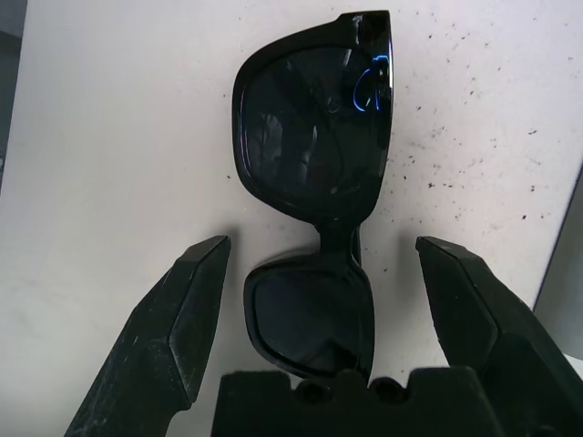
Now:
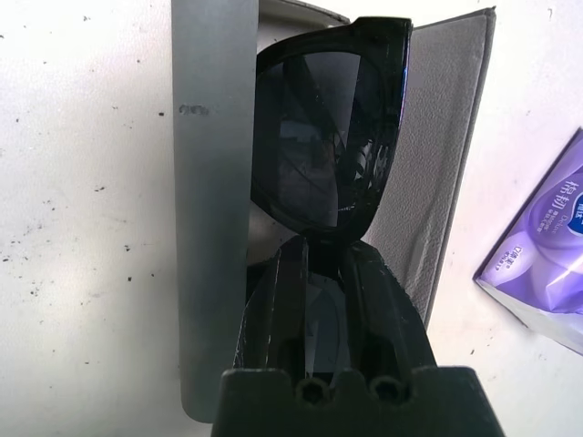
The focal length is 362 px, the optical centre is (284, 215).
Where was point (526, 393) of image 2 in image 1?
out of view
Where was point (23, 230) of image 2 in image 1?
[469, 162]
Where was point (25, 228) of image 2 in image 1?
[471, 161]
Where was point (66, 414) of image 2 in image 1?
hidden
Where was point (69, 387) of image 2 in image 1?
hidden
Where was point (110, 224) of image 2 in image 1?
[528, 165]
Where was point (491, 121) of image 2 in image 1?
out of view
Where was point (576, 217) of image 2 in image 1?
out of view
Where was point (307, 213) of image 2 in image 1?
moved
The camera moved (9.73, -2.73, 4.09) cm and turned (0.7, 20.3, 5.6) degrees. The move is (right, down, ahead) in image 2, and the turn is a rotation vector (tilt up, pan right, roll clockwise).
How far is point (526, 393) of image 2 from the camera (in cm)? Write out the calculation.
Match in image 1: out of view, so can't triangulate
Estimated depth ~ 32.1 cm
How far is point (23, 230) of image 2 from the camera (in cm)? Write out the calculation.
Match in image 1: (469, 162)
Lens distortion: small
Corrected for the turn = (469, 162) rotated by (-0.7, -20.3, -5.6) degrees = (322, 162)
Disparity in x = 322 - 23 = 299 px
Pixels from centre = 322 - 284 = 38 px
Depth = (focal length * move right - pixels from centre * move ahead) / disparity = (362 * 9.73 - 38 * 4.09) / 299 = (3522.26 - 155.42) / 299 = 3366.84 / 299 = 11.3 cm
